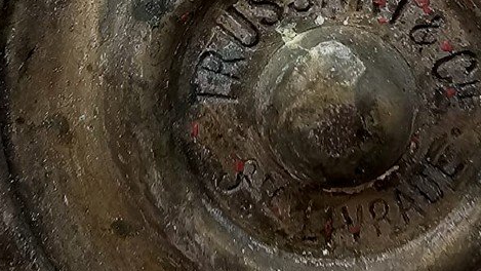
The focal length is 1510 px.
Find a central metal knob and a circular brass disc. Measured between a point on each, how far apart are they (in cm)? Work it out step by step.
Central metal knob: pixel (336, 106), depth ≈ 31.2 cm
Circular brass disc: pixel (335, 81), depth ≈ 31.4 cm
Difference across the image ≈ 0.5 cm
Depth difference = 31.4 - 31.2 = 0.2 cm
Straight-line distance = √(difference across the image² + depth difference²) = √(0.5² + 0.2²) = 0.5 cm
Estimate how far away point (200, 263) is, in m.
0.332
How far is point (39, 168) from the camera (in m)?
0.336
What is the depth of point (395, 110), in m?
0.317
